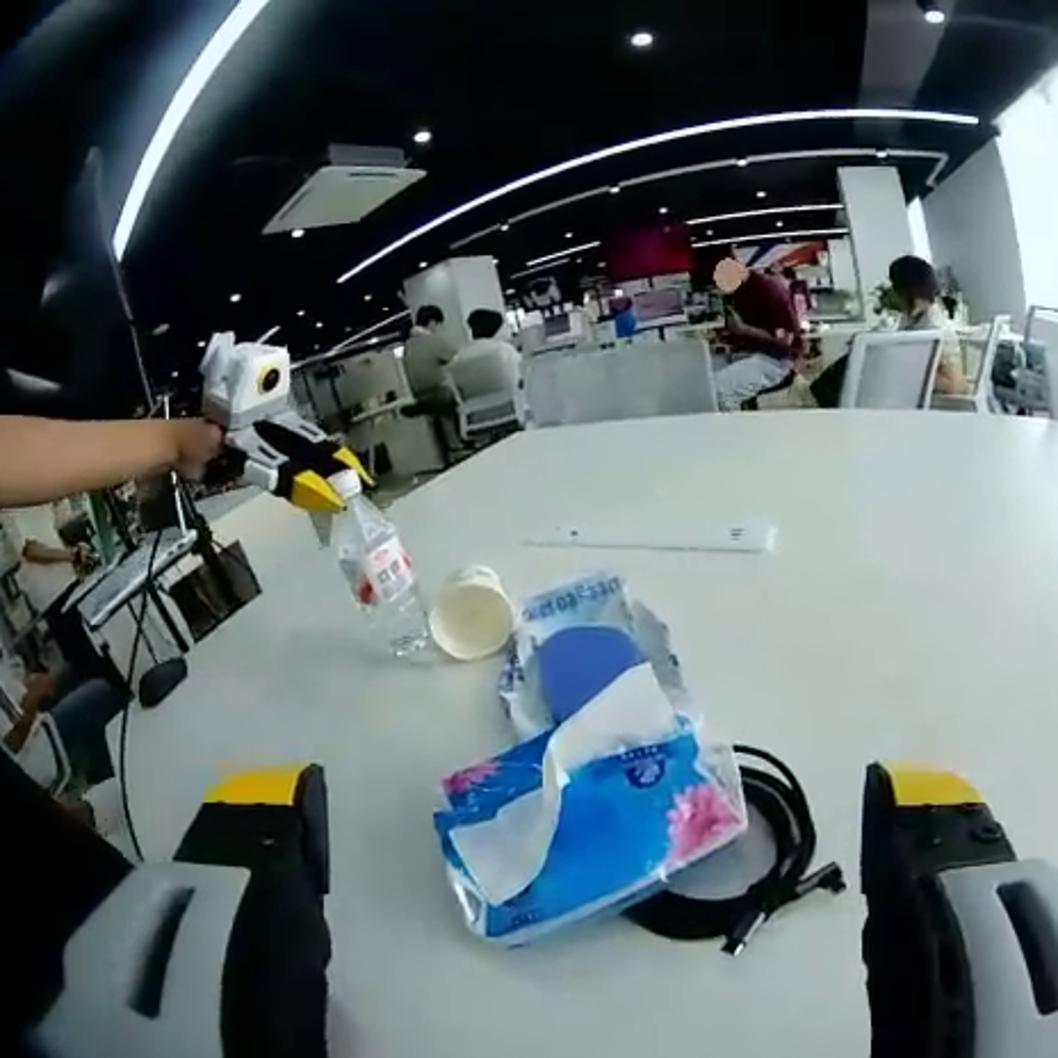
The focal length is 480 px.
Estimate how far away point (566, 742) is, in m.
0.195
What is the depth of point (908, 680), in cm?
27.5
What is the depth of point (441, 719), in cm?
35.3
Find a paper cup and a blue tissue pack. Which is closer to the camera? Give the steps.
Paper cup: pixel (466, 612), depth ≈ 40.3 cm
Blue tissue pack: pixel (589, 826), depth ≈ 20.0 cm
Depths: 20.0 < 40.3
Closer to the camera: blue tissue pack
